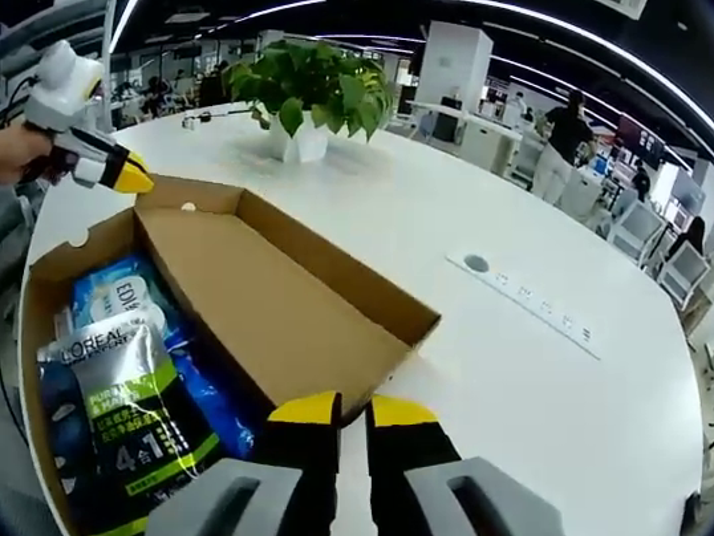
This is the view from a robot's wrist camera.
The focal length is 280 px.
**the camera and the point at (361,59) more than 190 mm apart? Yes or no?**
yes

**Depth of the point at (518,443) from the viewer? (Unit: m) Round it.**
approx. 0.19 m

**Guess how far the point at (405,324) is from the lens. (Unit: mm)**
approx. 245 mm

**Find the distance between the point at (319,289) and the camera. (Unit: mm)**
approx. 270 mm

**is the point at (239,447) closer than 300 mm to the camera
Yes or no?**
yes

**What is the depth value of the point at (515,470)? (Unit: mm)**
approx. 166 mm

